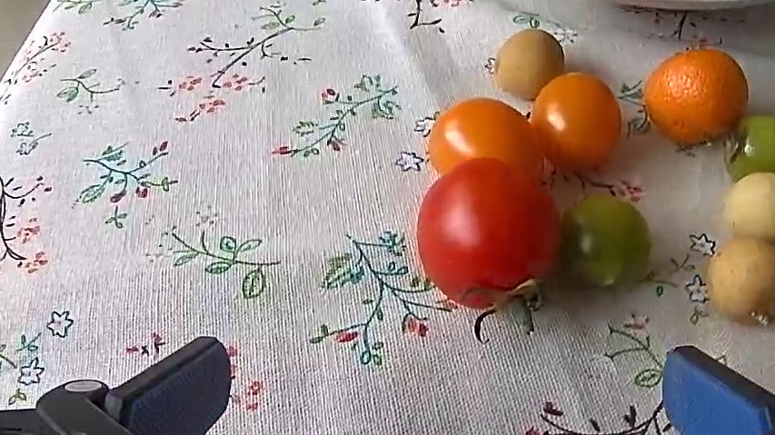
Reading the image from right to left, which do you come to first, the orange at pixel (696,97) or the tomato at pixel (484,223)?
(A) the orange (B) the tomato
A
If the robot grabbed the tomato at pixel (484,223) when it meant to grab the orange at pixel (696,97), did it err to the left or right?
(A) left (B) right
A
